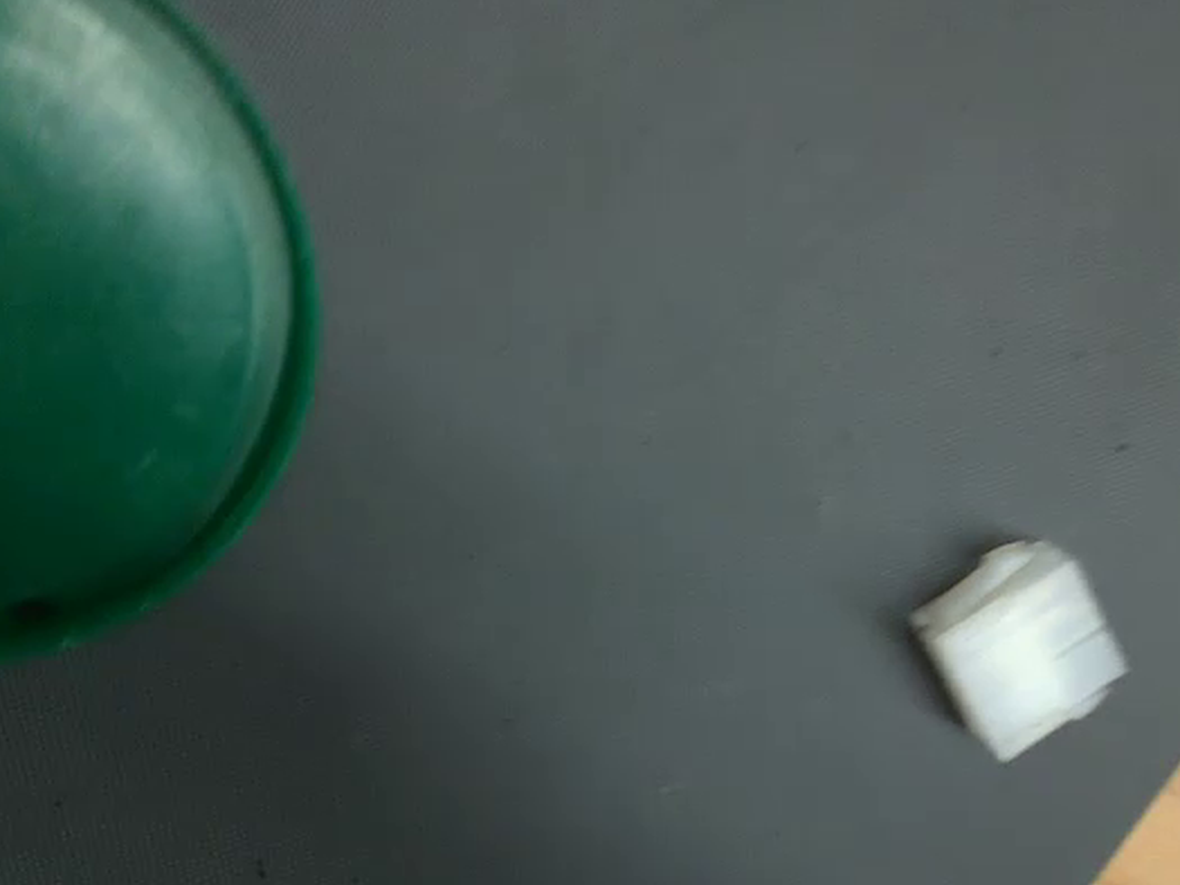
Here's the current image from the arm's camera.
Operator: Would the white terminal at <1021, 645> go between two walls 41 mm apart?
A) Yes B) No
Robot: A) Yes
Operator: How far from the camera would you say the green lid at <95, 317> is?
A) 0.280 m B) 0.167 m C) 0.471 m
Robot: B) 0.167 m
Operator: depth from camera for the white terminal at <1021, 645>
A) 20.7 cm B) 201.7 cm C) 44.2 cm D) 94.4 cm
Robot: A) 20.7 cm
